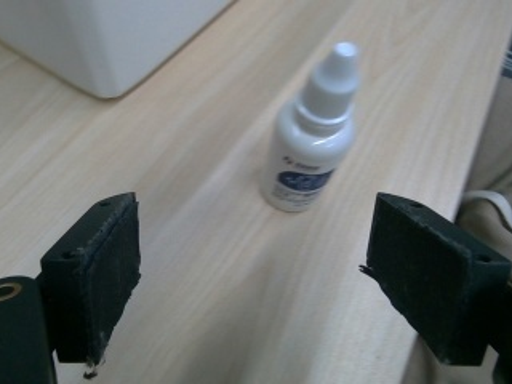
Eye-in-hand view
| the small white bottle breadth (mm) | 28 |
| lens-to-small white bottle distance (mm) | 126 |
